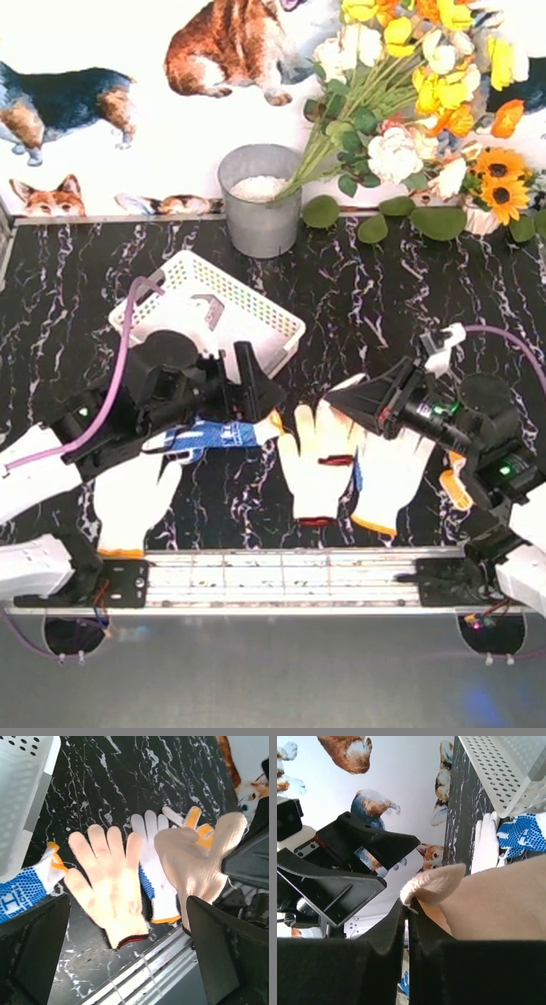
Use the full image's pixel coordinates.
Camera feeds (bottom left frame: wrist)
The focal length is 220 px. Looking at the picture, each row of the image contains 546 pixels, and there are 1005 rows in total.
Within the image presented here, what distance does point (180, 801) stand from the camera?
0.506 m

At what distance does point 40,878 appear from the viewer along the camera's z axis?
28.1 cm

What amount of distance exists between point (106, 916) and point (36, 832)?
174 millimetres

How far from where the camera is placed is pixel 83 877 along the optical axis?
0.361m

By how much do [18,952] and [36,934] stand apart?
0.051 ft

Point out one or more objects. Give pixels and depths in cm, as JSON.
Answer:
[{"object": "cream glove", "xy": [199, 862], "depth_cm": 19.5}, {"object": "red cuff", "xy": [130, 940], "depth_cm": 38.6}]

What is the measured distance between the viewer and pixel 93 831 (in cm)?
37.7

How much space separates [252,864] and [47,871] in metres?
0.241

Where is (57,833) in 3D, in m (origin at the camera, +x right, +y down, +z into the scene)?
(-0.124, -0.059, 0.350)

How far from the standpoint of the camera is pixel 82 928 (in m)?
0.353

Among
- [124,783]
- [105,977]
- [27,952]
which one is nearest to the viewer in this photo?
[27,952]

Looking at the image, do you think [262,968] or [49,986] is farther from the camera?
[49,986]

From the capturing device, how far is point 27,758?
1.073ft

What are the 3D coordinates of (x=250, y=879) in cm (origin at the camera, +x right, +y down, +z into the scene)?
(10.1, 0.8, 19.3)

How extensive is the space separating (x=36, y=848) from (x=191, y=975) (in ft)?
1.290

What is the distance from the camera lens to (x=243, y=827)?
0.197 meters

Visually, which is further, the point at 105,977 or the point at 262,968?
the point at 105,977

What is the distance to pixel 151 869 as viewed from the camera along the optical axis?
0.433 meters
